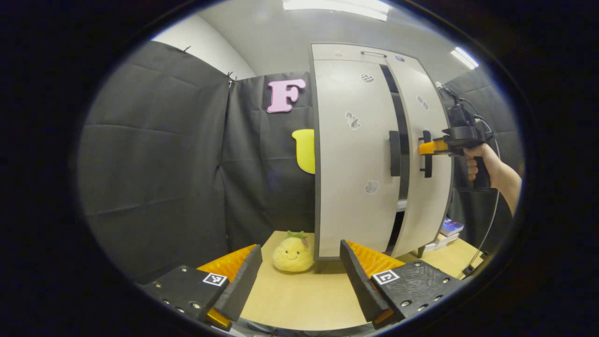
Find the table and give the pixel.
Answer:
(299,304)

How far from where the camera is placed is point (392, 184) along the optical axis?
1.329ft

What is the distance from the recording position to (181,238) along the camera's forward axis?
21.77 inches

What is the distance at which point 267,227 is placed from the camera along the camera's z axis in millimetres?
994

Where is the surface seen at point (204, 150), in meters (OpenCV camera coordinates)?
(-0.584, -0.143, 0.794)

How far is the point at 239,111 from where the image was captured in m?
0.971

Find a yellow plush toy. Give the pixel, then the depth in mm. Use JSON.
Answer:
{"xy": [293, 252], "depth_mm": 533}

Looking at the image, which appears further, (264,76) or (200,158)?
(264,76)

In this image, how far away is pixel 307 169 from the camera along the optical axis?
93.3 cm

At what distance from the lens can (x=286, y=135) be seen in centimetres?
96.0

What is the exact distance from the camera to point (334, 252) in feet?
1.504

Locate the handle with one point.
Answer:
(427,157)

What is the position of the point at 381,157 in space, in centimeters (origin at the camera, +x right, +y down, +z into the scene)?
(25.5, -4.4, 40.5)

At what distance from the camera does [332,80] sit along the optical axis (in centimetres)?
40.9

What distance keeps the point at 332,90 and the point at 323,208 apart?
0.430 metres

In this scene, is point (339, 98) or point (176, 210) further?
point (176, 210)

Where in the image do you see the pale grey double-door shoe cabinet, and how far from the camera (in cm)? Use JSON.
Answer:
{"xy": [355, 154], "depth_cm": 41.8}

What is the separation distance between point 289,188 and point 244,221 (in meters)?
0.448

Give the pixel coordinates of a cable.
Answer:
(492, 220)

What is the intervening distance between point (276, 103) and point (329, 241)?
40.40 inches

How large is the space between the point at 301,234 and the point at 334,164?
0.404 metres

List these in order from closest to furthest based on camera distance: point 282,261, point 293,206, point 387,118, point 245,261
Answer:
point 245,261 < point 387,118 < point 282,261 < point 293,206
